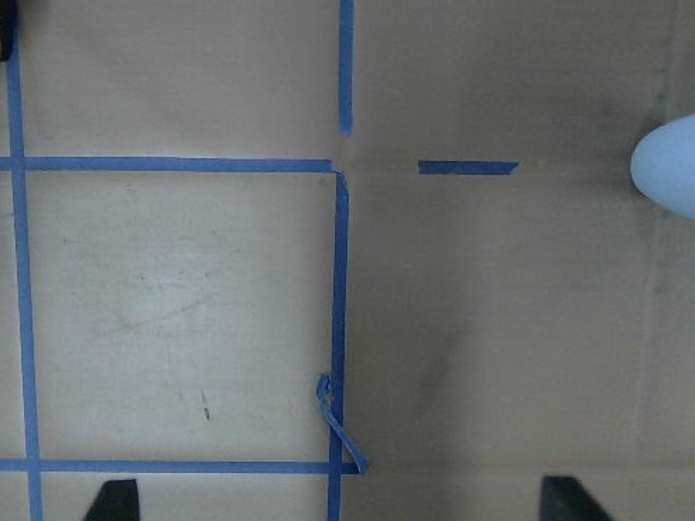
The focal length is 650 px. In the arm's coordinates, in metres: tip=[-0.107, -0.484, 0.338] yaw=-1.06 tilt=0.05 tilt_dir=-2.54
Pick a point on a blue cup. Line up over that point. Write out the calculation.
Blue cup: pixel (685, 163)
Where the gripper would land: (306, 257)
Error right in the picture ≈ 0.230 m
Error up in the picture ≈ 0.071 m
Picture right, in the arm's axes = (cos(yaw), sin(yaw)) = (cos(-1.06), sin(-1.06)) = (0.489, -0.872)
Picture up, in the arm's axes = (-sin(yaw), cos(yaw)) = (0.872, 0.489)
Move = error right × picture right + error up × picture up = 0.230 × (0.489, -0.872) + 0.071 × (0.872, 0.489) = (0.174, -0.166) m
Target = tip + move = (-0.107, -0.484) + (0.174, -0.166) = (0.067, -0.650) m
Distance to move = √(0.174² + (-0.166)²) = 0.240 m
Lined up to begin with (within 0.02 m)? 0.240 ≥ 0.02, so no
